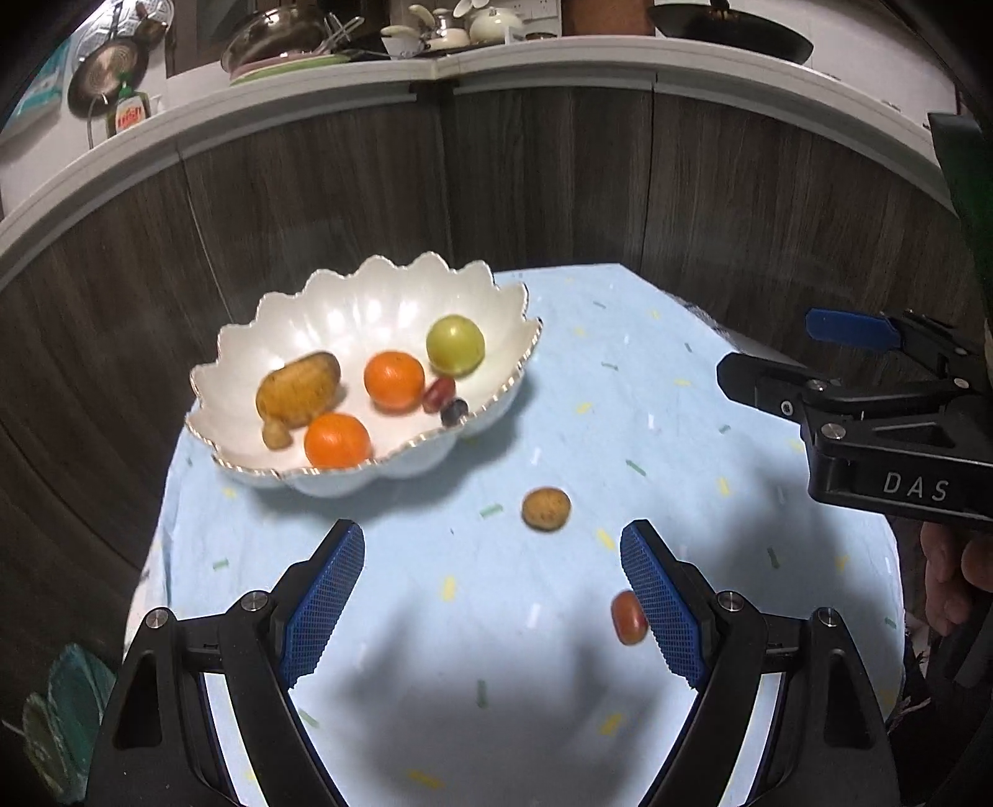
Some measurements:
With image rows numbered from the top starting at zero, is the row number of the green round fruit @ (455, 345) smaller than that of the red cherry tomato @ (629, 616)?
A) no
B) yes
B

Reading the scene left to right like a line of text, which comes first, the red cherry tomato @ (629, 616) or the red date?
A) the red date
B) the red cherry tomato
A

A guess about which side of the small brown fruit @ (545, 509) the brown oblong fruit @ (298, 390) is on turned out incorrect. Which side was guessed, left or right?
A) right
B) left
A

Turn this picture upside down. Is the brown oblong fruit @ (298, 390) then on the left or right of the red cherry tomato @ (629, 616)?
A) right
B) left
A

